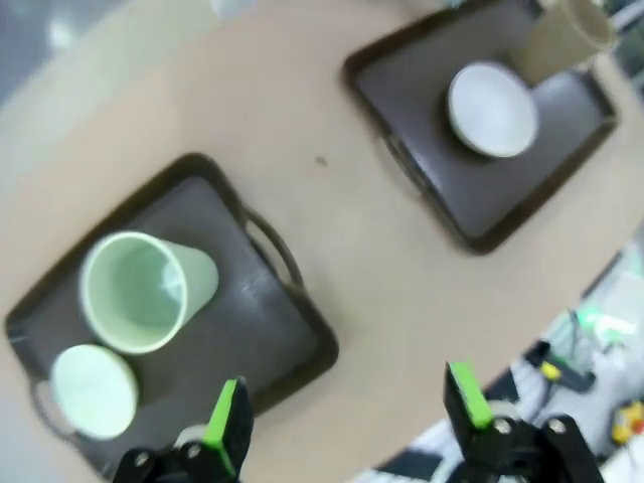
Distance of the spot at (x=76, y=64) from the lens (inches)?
approximately 14.0 inches
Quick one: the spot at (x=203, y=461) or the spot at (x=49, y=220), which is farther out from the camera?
the spot at (x=49, y=220)
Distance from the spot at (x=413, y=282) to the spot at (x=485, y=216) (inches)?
approximately 4.9 inches
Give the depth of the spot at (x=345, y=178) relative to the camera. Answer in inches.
approximately 16.8 inches
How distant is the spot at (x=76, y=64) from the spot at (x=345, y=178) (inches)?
approximately 15.0 inches
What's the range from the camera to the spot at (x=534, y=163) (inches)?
approximately 16.7 inches
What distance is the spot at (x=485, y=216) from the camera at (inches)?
approximately 16.7 inches
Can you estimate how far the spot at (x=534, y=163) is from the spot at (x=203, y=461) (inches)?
approximately 19.7 inches
